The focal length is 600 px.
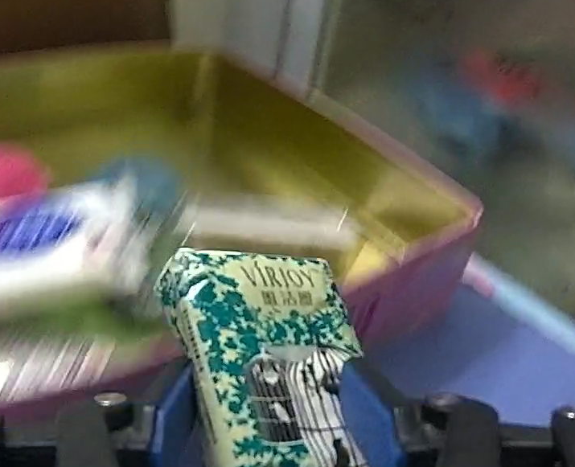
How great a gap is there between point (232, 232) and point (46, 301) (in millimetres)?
124

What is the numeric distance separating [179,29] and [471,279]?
1.266 ft

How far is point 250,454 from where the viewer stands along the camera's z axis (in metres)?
0.129

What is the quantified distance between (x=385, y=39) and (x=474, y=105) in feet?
0.365

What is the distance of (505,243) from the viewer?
1.790 feet

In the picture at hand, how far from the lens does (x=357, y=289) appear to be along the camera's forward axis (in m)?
0.251

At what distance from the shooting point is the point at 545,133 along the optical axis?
1.575ft

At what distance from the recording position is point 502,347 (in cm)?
33.4

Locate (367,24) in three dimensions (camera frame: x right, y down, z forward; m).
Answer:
(0.080, -0.207, 0.567)

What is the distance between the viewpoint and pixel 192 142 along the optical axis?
492 mm

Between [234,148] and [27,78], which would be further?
[234,148]

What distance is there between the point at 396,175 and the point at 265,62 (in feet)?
1.050

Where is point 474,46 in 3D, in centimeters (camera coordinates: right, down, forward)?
(16.7, -16.6, 49.8)

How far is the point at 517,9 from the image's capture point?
1.499ft

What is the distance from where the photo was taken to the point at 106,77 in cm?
45.6

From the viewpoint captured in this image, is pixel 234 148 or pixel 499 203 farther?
pixel 499 203

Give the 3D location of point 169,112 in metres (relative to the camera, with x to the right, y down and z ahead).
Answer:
(-0.103, -0.106, 0.508)

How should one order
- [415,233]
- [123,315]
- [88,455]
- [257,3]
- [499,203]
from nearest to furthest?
[88,455] < [123,315] < [415,233] < [499,203] < [257,3]

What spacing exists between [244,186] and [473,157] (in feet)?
0.744

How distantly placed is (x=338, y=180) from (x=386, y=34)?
8.42 inches

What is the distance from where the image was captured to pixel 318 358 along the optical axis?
15.1 cm

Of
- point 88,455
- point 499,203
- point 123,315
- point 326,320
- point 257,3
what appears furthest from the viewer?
point 257,3

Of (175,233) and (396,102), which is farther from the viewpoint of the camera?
(396,102)
